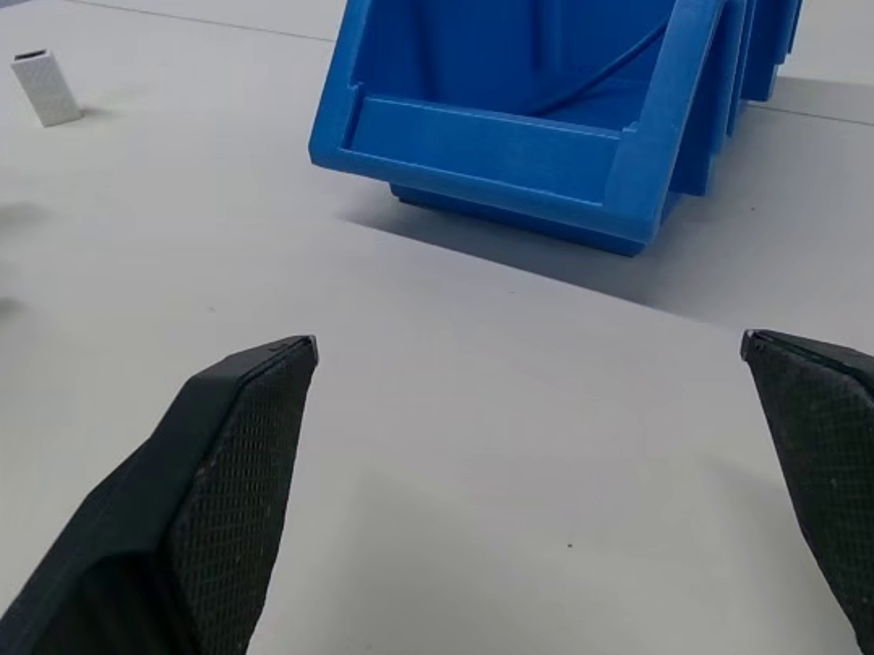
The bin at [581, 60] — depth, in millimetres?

In this image, the depth of the bin at [581, 60] is roughly 307 millimetres.

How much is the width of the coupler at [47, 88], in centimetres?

The real-world width of the coupler at [47, 88] is close to 2.0 centimetres.

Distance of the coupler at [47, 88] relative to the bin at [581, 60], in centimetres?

distance from the bin at [581, 60] to the coupler at [47, 88] is roughly 27.6 centimetres

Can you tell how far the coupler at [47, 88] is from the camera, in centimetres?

In this image, the depth of the coupler at [47, 88] is roughly 33.1 centimetres.

